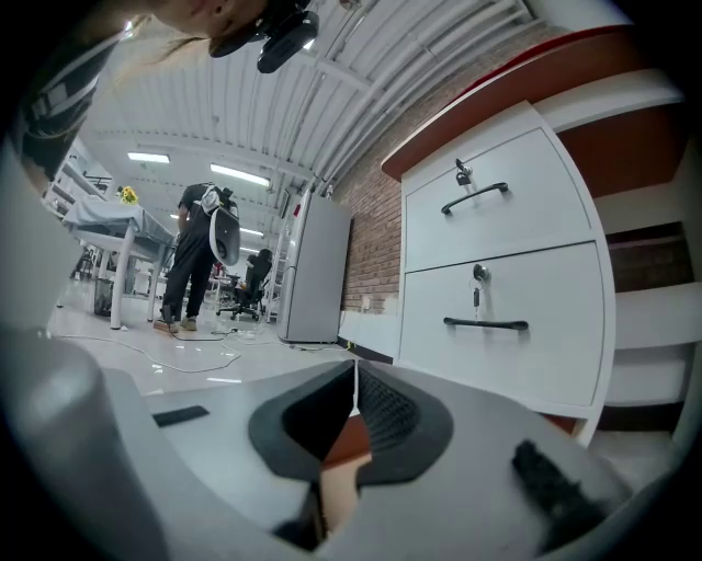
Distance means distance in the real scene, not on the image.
What distance is there between the spot at pixel x=350, y=210 and the spot at pixel x=389, y=293?

About 1.15 meters.

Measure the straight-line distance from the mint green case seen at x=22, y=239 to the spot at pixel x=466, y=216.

No mint green case in view, so I can't say.

What's the as-the-crow-flies distance from the spot at pixel x=423, y=286 to the spot at pixel x=290, y=164?

That's roughly 3.49 meters.

Give me the depth of the office chair.

It's 2.36 meters away.

